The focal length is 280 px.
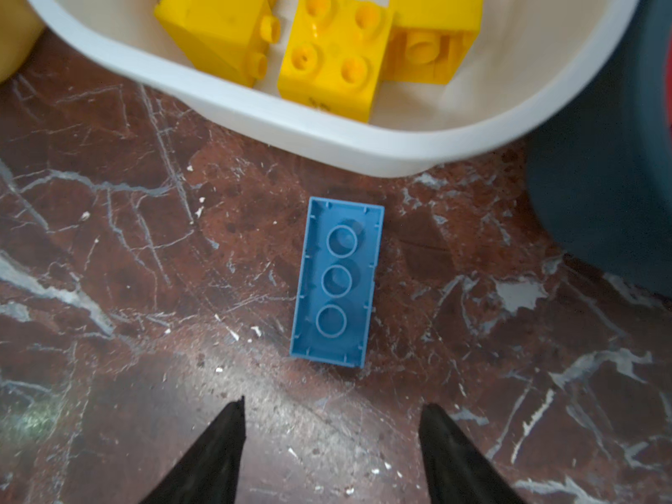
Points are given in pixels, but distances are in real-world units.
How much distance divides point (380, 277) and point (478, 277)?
44mm

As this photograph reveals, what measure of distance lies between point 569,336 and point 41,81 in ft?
0.91

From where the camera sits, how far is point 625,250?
0.09 meters

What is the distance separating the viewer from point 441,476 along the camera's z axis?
0.08 metres

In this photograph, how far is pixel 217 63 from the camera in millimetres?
120

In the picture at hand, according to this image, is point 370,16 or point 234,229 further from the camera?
point 234,229

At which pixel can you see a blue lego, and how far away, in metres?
[337,283], 0.122 metres

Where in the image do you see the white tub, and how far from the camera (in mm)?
(328, 140), 68 mm

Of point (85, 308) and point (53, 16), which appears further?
point (85, 308)

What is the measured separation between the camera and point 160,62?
0.07 meters

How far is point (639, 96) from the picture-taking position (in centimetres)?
6.4

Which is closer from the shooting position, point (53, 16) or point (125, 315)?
point (53, 16)

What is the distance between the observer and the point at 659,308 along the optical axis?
4.98 inches

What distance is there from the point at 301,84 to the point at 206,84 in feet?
0.11

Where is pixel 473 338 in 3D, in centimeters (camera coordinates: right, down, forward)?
(6.2, 3.7, 13.0)

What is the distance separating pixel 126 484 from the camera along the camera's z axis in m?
0.14

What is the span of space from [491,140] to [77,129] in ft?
0.60

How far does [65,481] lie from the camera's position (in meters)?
0.14

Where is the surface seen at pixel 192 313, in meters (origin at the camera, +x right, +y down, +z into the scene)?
(-0.069, 0.028, 0.135)
